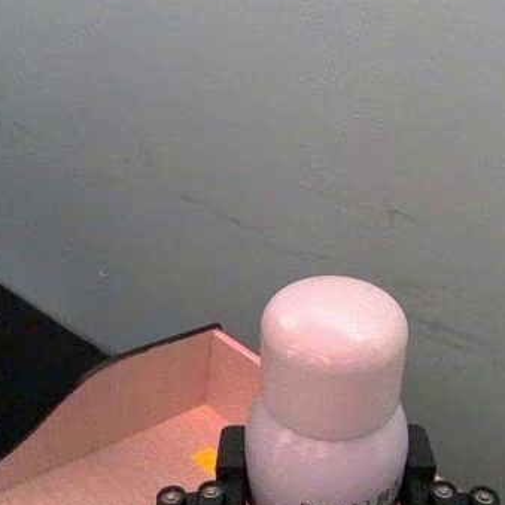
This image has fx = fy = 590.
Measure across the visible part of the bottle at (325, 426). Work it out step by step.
True size: about 3.9 cm
Edges: (246, 426), (405, 426)
Apparent size = 405 - 246 = 159 px
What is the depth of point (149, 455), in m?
0.328
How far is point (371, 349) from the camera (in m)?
0.124
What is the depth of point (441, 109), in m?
0.316
